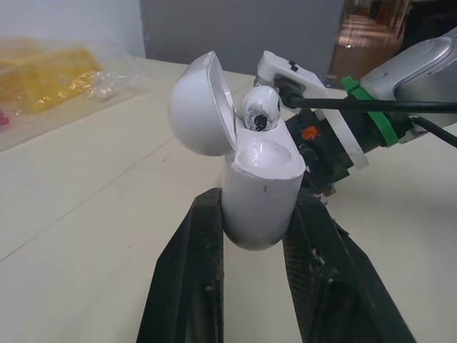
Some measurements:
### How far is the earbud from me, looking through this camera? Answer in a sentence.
It's 79 millimeters away.

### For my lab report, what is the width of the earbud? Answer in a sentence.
It measures about 11 millimeters.

